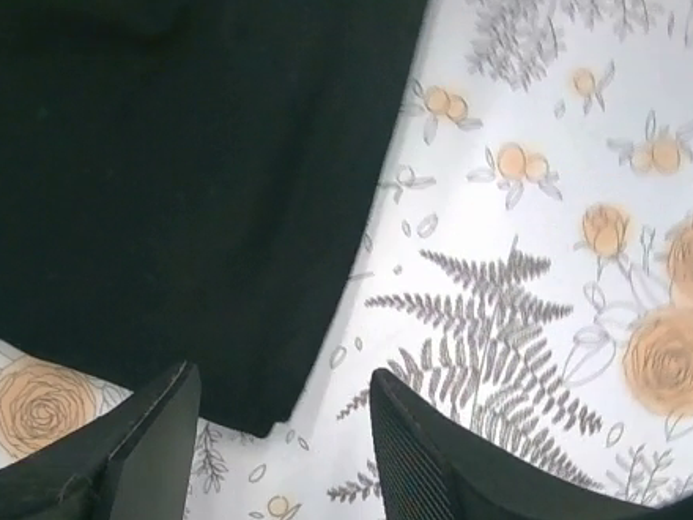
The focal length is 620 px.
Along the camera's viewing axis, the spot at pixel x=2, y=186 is 21 cm out.
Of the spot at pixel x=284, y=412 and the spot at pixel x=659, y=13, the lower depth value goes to the spot at pixel x=284, y=412.
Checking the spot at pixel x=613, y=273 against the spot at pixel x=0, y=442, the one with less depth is the spot at pixel x=0, y=442.
